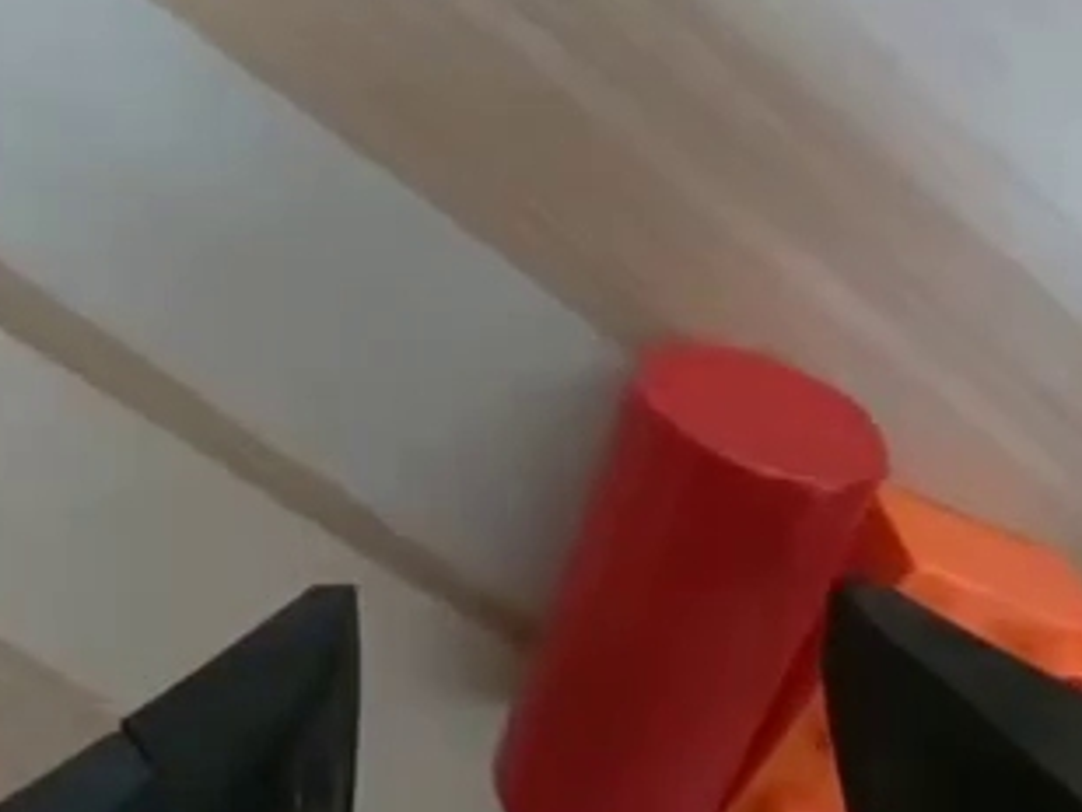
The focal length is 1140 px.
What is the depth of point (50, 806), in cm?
6.5
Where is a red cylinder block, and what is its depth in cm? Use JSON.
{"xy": [744, 470], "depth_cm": 11.6}
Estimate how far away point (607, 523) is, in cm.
12.9
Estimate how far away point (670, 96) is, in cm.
12.6
